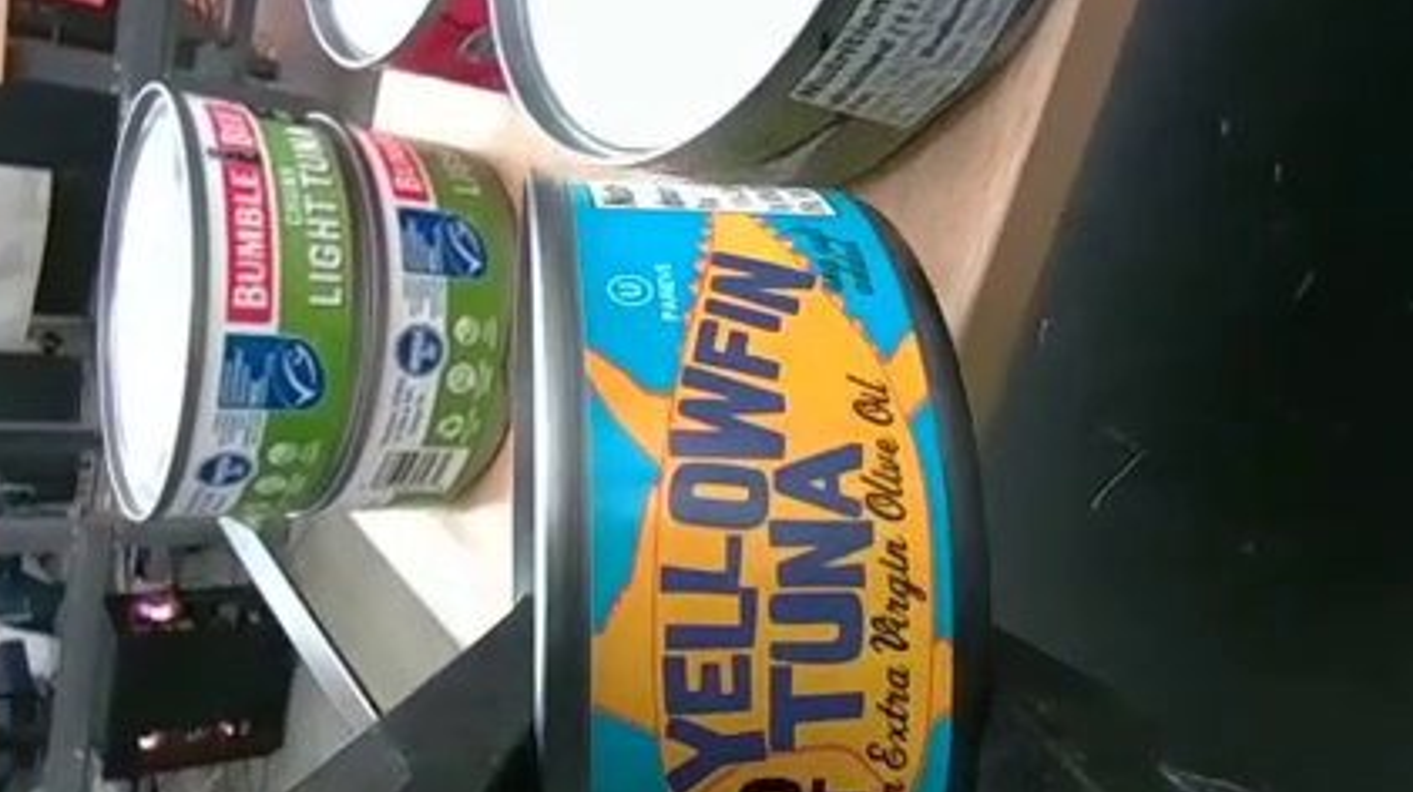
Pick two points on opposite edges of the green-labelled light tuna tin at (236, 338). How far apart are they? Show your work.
True size ≈ 7.7 cm
Endpoints: (236, 105), (236, 515)
Size in pixels = 515 - 105 = 410 px
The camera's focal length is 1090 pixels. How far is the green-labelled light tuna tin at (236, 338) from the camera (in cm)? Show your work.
Distance = focal length · true size / size in pixels = 1090 · 7.7 / 410 = 20.5 cm
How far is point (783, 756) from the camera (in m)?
0.078
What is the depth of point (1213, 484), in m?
0.255
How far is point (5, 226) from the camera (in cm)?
421.6
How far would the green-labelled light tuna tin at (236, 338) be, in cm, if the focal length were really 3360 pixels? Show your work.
Distance = focal length · true size / size in pixels = 3360 · 7.7 / 410 = 63.1 cm
